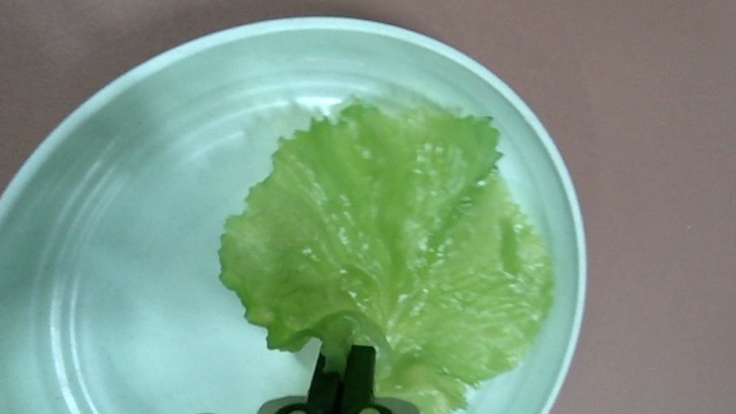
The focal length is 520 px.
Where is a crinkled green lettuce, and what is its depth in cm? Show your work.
Position in the image: (395, 260)
Endpoints: (353, 344), (455, 112)
Size in the image = √((455 - 353)² + (344 - 112)²) = 253 px
Actual size ≈ 7.9 cm
Depth = focal length × actual size / size in the image = 520 × 7.9 / 253 = 16.2 cm
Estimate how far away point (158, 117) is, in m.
0.14
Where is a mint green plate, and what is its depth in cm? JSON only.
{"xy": [93, 275], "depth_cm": 15.1}
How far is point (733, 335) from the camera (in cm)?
28.9
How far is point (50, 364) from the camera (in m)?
0.15
